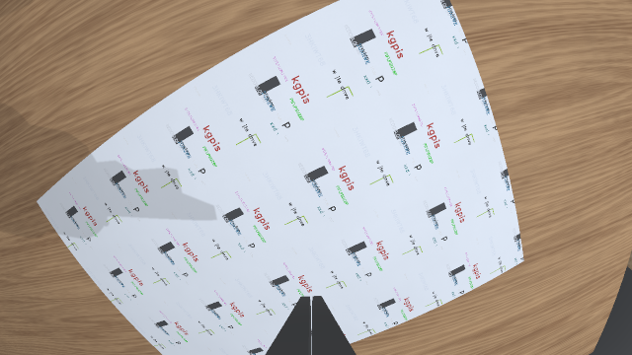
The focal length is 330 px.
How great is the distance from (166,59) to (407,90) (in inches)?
5.03

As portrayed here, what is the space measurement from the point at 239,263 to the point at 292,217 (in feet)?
0.16

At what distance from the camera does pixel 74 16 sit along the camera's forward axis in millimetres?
139

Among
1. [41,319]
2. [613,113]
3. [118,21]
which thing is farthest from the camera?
[41,319]

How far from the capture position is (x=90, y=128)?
16.3cm

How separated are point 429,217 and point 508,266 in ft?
0.28

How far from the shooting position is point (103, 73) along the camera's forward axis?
153 millimetres

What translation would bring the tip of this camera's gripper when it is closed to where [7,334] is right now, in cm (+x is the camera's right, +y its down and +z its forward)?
(-37.2, 13.9, 10.7)

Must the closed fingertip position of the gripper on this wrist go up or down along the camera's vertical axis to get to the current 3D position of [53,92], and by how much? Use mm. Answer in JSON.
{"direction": "up", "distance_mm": 105}

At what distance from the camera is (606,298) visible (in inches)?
9.33

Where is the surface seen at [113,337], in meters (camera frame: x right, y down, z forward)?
(-0.178, 0.140, 0.225)

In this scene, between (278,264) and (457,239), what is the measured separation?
4.54 inches

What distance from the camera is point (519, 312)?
0.745ft

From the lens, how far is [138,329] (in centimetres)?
22.0

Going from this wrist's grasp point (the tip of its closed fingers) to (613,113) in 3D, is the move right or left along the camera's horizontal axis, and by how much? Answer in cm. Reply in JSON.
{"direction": "right", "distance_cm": 22.1}

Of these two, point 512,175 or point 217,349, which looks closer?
point 512,175

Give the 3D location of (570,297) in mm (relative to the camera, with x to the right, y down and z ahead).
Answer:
(238, 112, 228)

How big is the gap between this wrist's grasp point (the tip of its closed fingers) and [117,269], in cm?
15.6

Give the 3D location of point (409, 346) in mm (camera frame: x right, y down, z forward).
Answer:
(75, 135, 231)

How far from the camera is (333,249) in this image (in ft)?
0.64

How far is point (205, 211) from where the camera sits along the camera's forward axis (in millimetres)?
184

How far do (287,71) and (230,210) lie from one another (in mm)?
84

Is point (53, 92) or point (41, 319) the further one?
point (41, 319)

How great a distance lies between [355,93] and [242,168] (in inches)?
2.83

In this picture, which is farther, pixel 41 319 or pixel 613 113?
pixel 41 319

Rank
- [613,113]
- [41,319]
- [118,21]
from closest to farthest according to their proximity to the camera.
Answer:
1. [118,21]
2. [613,113]
3. [41,319]

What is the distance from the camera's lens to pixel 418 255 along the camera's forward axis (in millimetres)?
199
